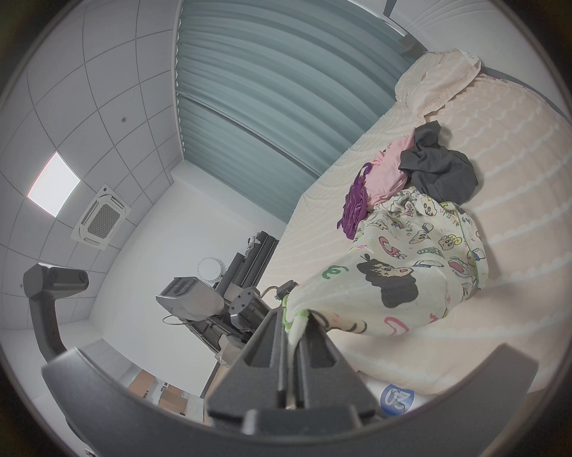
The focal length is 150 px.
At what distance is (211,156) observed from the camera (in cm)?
254.3

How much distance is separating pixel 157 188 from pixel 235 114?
2.377 metres

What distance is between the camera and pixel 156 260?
8.229ft

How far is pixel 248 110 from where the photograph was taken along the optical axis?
1.549m

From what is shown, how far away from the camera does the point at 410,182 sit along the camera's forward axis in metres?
0.371

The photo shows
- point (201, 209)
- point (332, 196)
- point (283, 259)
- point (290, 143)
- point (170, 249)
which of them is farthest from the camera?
point (201, 209)

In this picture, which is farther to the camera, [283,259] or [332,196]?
[283,259]

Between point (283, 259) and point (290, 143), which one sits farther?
point (290, 143)

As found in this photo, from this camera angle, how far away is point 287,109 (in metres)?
1.398

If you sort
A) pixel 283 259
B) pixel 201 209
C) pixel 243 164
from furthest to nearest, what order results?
1. pixel 201 209
2. pixel 243 164
3. pixel 283 259

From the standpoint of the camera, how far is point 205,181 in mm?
2988

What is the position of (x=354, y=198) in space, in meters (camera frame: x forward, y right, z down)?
(0.498, 0.237, -0.106)

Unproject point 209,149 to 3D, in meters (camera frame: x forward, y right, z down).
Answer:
(2.403, -1.358, -1.417)

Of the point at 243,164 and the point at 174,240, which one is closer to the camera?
the point at 243,164

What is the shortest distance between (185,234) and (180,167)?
1.480 meters

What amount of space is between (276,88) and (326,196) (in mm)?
1263

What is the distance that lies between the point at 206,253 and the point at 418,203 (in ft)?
10.878

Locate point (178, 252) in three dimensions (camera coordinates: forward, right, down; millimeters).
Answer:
(2732, -2154, 467)

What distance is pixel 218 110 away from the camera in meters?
1.665

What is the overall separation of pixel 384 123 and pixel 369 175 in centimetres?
68.1

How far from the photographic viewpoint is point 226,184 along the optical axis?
3.095 metres

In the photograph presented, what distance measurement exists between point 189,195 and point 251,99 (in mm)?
2577

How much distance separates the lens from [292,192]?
8.055 ft
